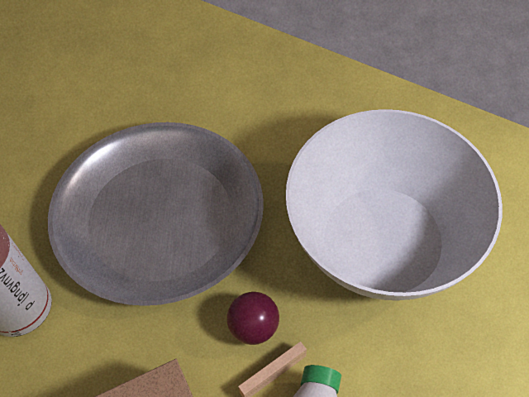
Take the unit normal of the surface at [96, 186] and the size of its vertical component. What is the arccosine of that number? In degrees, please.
26°

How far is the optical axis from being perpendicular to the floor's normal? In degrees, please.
59°

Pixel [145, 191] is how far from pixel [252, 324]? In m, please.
0.183 metres

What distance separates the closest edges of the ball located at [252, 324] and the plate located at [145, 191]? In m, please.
0.022 metres

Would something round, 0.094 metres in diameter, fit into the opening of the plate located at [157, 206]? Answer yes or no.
Yes

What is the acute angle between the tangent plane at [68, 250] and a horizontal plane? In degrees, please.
37°

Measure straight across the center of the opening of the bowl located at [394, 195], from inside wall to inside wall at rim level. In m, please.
0.170 metres

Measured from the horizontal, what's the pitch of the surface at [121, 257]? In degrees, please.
0°

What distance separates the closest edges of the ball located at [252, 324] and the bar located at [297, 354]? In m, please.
0.017 metres

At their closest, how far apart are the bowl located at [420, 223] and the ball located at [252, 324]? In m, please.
0.047 metres

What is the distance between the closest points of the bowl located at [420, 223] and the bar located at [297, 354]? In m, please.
0.056 metres

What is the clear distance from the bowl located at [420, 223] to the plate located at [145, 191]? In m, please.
0.041 metres

